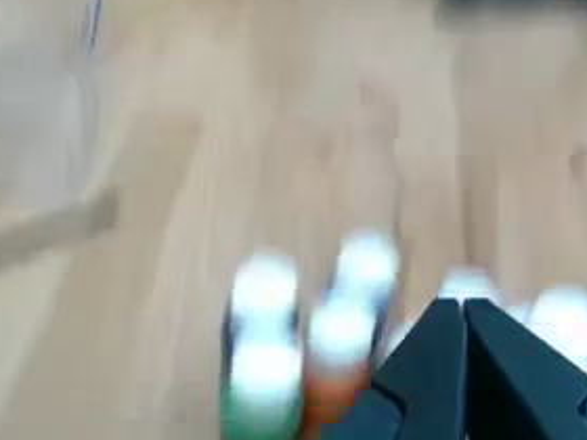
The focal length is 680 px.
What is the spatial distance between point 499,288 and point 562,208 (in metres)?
0.100

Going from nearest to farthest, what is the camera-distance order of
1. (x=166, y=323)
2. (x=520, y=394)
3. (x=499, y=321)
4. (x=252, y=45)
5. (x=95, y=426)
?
(x=520, y=394)
(x=499, y=321)
(x=95, y=426)
(x=166, y=323)
(x=252, y=45)

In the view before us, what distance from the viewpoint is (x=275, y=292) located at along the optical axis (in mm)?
283

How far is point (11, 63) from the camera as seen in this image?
0.510 meters

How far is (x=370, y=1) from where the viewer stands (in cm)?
63.0

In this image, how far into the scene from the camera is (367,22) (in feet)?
1.986

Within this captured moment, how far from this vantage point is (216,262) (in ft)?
1.356

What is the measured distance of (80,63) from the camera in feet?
1.705

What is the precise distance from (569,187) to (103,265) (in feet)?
1.083

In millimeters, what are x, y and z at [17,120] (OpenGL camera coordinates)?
(-178, 66, -473)

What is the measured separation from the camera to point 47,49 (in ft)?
1.724

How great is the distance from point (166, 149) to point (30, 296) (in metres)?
0.135

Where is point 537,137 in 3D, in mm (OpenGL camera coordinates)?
(198, 67, -527)

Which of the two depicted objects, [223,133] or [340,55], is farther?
[340,55]

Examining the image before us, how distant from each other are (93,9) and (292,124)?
19.7 cm

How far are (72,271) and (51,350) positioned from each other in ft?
0.165

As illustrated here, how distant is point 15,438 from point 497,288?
0.277m

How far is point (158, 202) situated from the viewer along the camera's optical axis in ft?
1.444

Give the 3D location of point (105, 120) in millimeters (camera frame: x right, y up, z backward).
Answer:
(-125, 68, -484)

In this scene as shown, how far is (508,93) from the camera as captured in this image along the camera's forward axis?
0.562 meters

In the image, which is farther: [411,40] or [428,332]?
[411,40]

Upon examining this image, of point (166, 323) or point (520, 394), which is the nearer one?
point (520, 394)

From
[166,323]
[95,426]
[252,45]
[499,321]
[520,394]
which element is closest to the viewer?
[520,394]
